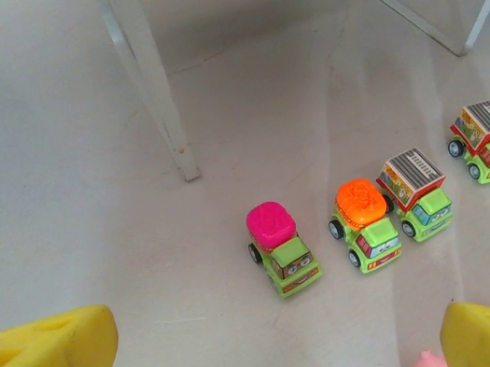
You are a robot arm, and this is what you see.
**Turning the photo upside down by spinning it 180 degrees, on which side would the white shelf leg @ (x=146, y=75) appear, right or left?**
Right

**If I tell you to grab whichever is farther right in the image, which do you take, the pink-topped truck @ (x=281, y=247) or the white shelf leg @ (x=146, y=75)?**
The pink-topped truck

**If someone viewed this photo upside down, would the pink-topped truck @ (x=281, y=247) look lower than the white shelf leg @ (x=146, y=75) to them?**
No

